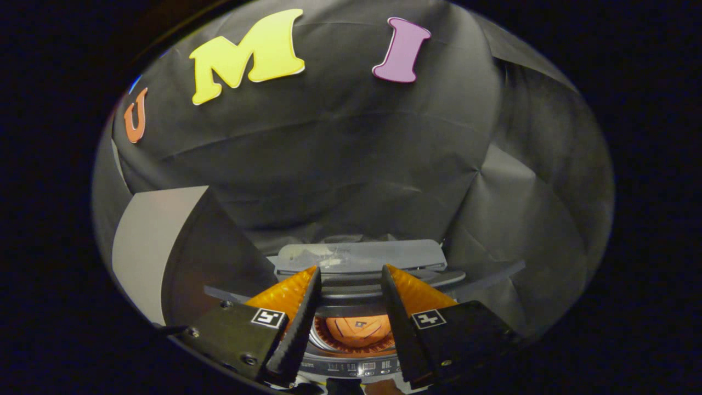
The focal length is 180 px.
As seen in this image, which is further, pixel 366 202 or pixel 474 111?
pixel 366 202

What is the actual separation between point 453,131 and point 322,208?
0.669 m

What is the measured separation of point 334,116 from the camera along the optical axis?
45.6 centimetres

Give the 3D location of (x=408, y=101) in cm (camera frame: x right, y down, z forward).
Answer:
(15.9, -33.9, 43.7)

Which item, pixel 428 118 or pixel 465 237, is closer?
pixel 428 118

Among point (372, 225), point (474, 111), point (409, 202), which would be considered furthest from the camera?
point (372, 225)

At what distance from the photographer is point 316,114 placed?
0.440 meters

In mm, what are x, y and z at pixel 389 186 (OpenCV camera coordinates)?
(141, -65, 731)

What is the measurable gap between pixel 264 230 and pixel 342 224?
0.470 m

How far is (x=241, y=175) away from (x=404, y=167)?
0.617 m

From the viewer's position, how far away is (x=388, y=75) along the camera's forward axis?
360 mm

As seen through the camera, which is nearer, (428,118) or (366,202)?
(428,118)

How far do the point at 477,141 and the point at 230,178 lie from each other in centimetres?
90.8

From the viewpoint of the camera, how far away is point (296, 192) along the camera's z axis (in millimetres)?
702

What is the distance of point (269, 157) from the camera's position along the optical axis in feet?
1.721

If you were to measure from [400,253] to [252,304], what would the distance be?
0.967ft

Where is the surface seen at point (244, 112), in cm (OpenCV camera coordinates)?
(-31.4, -28.2, 36.0)

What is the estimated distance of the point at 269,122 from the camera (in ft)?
1.370

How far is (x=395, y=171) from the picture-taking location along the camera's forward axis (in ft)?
2.184

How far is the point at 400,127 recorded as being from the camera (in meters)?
0.513

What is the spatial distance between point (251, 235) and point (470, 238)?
1.181m

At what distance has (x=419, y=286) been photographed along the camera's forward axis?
109 millimetres

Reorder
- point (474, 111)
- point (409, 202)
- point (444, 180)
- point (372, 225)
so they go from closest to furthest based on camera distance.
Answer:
point (474, 111)
point (444, 180)
point (409, 202)
point (372, 225)
